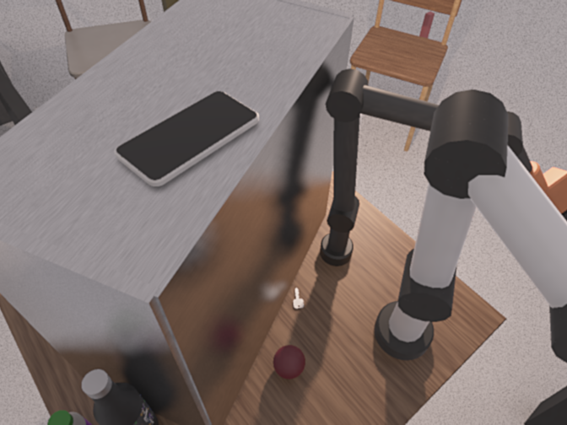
Operator: How much larger is the depth of the ball near (288, 362) than that of the phone near (186, 137)? (in centimeters) Number only.
Robot: 27.9
Operator: How much larger is the depth of the surface at (341, 196) than that of the surface at (167, 225)? (in centimeters) Number only.
Robot: 37.5
Operator: How much larger is the depth of the surface at (444, 8) than that of the surface at (297, 241)? (in centimeters) Number only.
Robot: 140.9
Operator: How much larger is the depth of the surface at (136, 24) than that of the bottle near (116, 401)? (in centimeters) Number only.
Robot: 180.1
